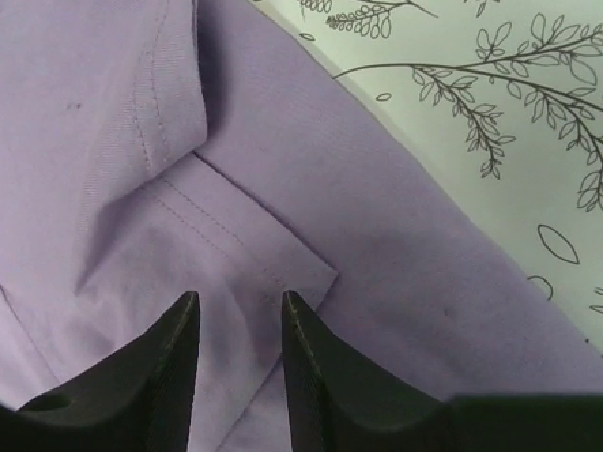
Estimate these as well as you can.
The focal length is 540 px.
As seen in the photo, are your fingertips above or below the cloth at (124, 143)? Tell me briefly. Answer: The fingertips appear below the cloth at (124, 143) in the photo.
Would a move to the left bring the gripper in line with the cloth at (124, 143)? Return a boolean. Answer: True
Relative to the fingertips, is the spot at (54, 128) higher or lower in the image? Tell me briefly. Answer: The spot at (54, 128) is higher in the image.
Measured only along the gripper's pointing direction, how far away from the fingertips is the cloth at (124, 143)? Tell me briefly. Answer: The gripper's remaining advance to be level with the cloth at (124, 143) is 4.3cm.
